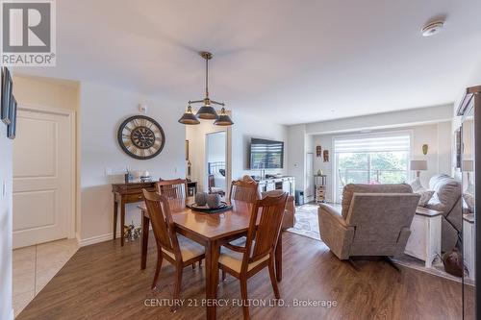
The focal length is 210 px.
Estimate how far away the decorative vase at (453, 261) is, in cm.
228.9
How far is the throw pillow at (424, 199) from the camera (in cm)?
283.0
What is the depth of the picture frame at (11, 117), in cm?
156.6
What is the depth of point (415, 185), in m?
4.46
